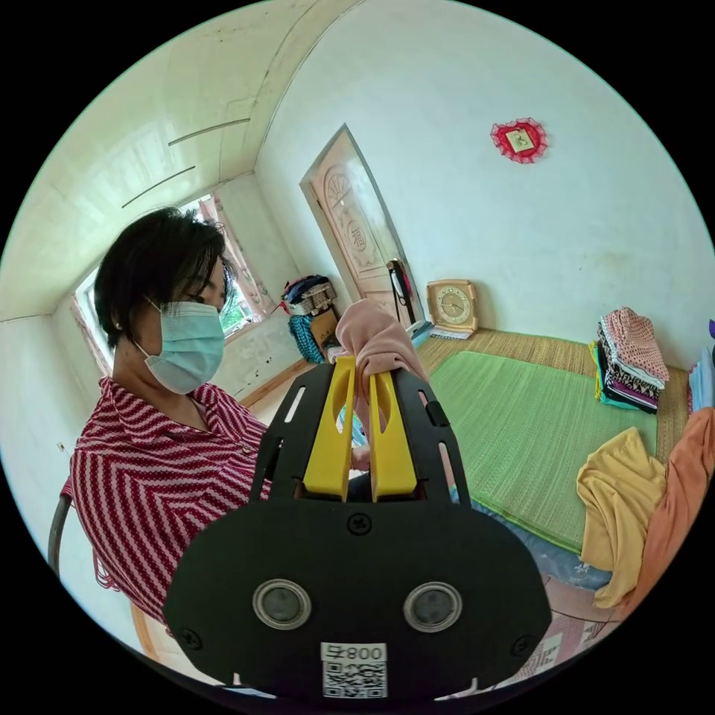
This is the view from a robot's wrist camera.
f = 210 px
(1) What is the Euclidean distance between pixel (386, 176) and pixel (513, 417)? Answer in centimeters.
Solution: 147.9
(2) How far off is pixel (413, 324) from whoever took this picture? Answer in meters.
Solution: 1.405
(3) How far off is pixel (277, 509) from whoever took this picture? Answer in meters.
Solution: 0.046
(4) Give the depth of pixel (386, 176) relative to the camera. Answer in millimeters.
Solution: 997
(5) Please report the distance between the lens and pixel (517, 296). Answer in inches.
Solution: 35.0
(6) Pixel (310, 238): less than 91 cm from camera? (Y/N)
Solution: N
